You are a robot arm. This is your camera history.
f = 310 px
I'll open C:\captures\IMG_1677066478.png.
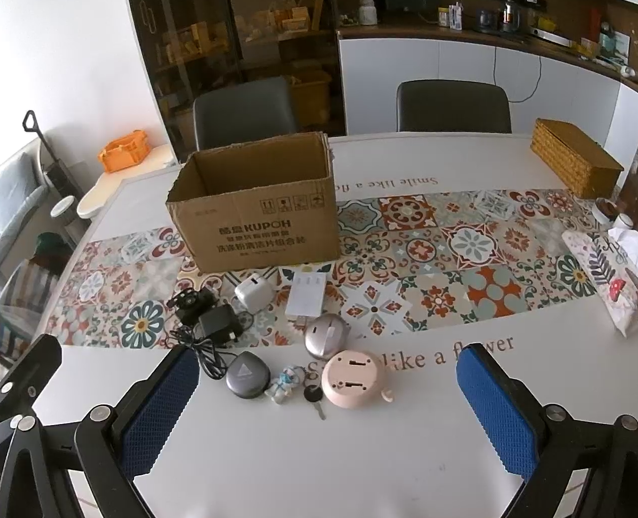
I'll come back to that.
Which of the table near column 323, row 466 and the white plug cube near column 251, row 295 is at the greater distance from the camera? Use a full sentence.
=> Looking at the table near column 323, row 466 and the white plug cube near column 251, row 295, the one further back is the white plug cube.
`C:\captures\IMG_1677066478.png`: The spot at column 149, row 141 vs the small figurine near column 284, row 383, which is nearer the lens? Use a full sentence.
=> When the spot at column 149, row 141 and the small figurine near column 284, row 383 are compared by distance to the camera, the closer is the small figurine near column 284, row 383.
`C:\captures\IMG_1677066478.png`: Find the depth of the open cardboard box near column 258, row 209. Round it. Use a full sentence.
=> Seen from the camera, the open cardboard box near column 258, row 209 lies at a depth of 16in.
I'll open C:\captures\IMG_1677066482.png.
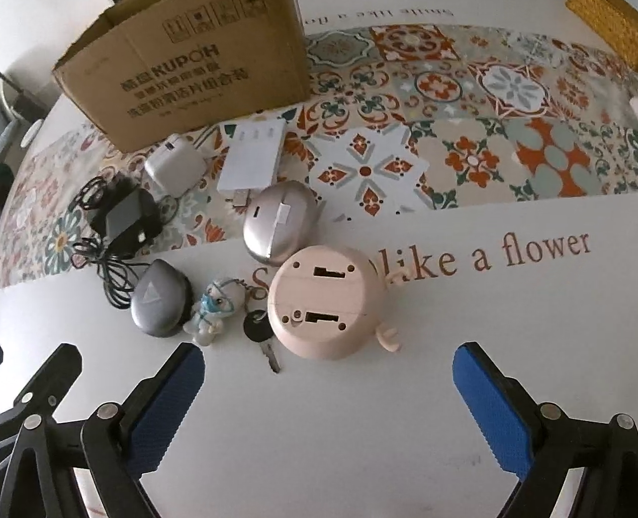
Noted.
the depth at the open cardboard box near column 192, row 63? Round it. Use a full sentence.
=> From the lens, the open cardboard box near column 192, row 63 is about 8in away.
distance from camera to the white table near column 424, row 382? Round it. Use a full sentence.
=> The depth at the white table near column 424, row 382 is 7in.
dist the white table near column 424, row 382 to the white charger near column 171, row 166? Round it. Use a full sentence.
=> The 3D distance between the white table near column 424, row 382 and the white charger near column 171, row 166 comes to 10in.
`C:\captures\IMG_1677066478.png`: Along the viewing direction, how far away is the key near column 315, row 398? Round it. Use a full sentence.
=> Seen from the camera, the key near column 315, row 398 lies at a depth of 13in.
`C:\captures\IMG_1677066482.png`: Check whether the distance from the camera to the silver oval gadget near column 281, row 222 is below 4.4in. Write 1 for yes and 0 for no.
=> 0
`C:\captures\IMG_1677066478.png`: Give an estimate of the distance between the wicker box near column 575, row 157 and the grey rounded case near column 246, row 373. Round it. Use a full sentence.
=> The direct distance between the wicker box near column 575, row 157 and the grey rounded case near column 246, row 373 works out to 31in.
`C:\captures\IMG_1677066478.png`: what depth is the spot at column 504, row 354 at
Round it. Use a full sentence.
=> The depth at the spot at column 504, row 354 is 13in.
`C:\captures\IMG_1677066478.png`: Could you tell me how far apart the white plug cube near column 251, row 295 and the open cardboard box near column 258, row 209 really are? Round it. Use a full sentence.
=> The white plug cube near column 251, row 295 and the open cardboard box near column 258, row 209 are 4in apart.
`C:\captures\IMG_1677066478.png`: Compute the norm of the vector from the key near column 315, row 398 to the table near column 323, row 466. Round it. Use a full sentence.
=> From the key near column 315, row 398 to the table near column 323, row 466 it is 3in.
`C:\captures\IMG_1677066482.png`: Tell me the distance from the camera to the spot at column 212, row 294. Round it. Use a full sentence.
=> The range from the camera to the spot at column 212, row 294 is 8in.
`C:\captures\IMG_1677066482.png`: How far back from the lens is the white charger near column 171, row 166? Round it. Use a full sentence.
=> The depth of the white charger near column 171, row 166 is 9in.
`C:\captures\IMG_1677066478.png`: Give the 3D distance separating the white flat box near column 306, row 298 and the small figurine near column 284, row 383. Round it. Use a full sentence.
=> A straight line from the white flat box near column 306, row 298 to the small figurine near column 284, row 383 would be 5in long.
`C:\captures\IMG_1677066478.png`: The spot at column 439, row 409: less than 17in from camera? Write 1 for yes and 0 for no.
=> 1
